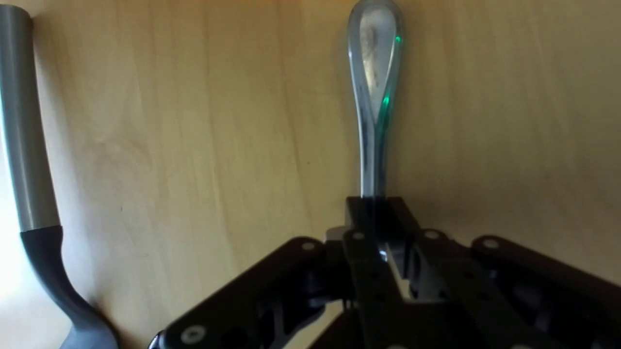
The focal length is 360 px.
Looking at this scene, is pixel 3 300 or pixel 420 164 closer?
pixel 420 164

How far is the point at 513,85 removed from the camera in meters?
0.15

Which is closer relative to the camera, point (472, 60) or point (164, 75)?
point (472, 60)

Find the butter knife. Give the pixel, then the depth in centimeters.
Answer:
(373,103), 16.3 centimeters

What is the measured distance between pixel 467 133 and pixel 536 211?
44mm

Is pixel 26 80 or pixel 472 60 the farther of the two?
pixel 26 80

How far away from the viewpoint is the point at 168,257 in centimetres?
23.3

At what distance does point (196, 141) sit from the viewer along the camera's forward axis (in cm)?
21.8

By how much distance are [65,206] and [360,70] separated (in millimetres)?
242

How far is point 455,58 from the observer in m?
0.16

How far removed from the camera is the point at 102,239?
0.835 ft

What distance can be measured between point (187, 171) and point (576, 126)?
0.20 meters

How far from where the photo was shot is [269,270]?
0.11 m

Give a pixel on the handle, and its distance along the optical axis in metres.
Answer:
[373, 160], 0.165 metres

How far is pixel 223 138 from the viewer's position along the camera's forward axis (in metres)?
0.21

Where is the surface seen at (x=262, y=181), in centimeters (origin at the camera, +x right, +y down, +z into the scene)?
(-2.9, 0.3, 20.3)

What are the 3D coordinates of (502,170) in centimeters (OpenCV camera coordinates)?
(8.3, -0.2, 15.6)

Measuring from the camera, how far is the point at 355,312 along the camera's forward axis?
0.09m

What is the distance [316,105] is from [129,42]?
14.0cm
